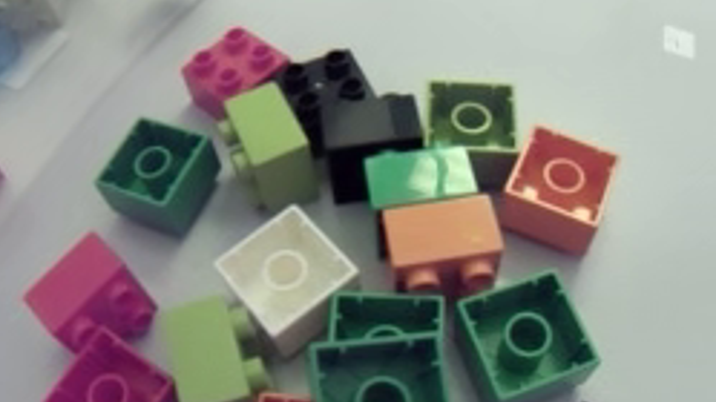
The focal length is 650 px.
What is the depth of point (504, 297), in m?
0.186
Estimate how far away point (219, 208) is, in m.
0.229
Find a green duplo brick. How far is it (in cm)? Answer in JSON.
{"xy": [156, 182], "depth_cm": 21.5}
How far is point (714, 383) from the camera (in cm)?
18.9
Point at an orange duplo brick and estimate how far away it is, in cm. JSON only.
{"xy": [553, 205], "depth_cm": 19.5}
